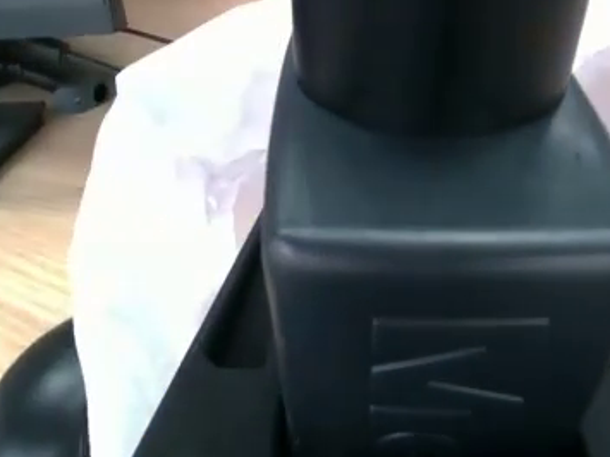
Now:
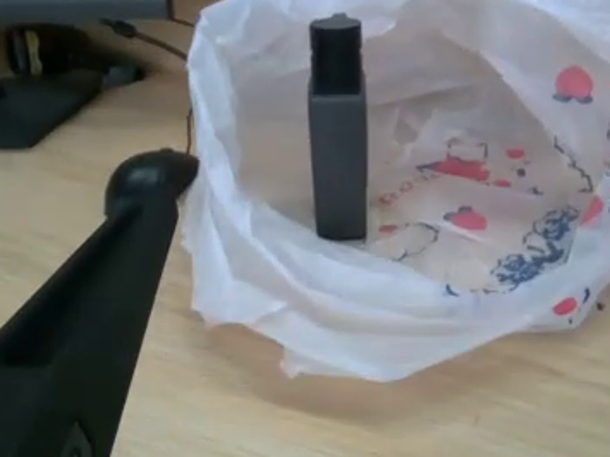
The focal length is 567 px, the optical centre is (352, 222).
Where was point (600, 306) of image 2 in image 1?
out of view
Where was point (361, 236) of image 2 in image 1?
out of view
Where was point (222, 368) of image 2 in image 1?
out of view
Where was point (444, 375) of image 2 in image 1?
out of view
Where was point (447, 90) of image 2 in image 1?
out of view
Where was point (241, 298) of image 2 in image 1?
out of view
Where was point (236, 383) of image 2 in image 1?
out of view
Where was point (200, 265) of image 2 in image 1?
out of view
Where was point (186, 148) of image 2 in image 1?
hidden
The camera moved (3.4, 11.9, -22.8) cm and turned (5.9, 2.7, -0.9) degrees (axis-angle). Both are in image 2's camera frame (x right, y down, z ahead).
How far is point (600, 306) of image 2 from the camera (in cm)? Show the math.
Match in image 1: out of view, so can't triangulate
Estimated depth ≈ 31.9 cm
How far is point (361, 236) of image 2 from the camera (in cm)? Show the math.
Match in image 1: out of view, so can't triangulate
Estimated depth ≈ 37.8 cm
